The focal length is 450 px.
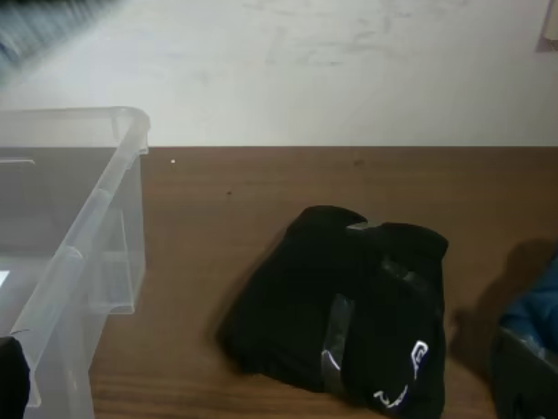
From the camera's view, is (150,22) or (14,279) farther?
(150,22)

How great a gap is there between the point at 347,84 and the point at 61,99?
1.277 feet

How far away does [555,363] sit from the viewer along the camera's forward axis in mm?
78

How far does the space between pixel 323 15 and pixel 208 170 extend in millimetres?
237

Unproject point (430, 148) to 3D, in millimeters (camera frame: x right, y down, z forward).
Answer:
(209, -86, 640)

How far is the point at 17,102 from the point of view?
1.911ft

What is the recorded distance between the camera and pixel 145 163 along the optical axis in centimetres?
57.7

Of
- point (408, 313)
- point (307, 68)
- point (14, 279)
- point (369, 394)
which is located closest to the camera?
point (369, 394)

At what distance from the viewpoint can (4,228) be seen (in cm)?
37.5

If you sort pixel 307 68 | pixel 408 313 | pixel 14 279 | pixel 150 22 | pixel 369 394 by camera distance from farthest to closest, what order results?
pixel 307 68 → pixel 150 22 → pixel 14 279 → pixel 408 313 → pixel 369 394

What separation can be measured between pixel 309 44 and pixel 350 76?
0.228 feet

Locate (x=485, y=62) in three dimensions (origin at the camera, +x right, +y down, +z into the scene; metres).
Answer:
(0.264, -0.189, 0.593)

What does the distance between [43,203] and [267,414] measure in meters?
0.252

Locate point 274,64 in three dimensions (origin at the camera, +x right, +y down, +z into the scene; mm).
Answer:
(-6, -189, 577)

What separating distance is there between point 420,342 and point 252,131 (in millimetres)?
414

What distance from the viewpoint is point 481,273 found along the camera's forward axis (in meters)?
0.404

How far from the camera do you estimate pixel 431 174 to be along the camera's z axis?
1.863 feet

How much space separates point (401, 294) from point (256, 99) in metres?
0.380

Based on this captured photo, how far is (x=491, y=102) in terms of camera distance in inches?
24.46

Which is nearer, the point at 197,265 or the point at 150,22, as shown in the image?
the point at 197,265

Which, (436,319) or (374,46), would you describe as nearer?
(436,319)

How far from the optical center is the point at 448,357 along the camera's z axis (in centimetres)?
32.1

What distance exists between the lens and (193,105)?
1.965ft
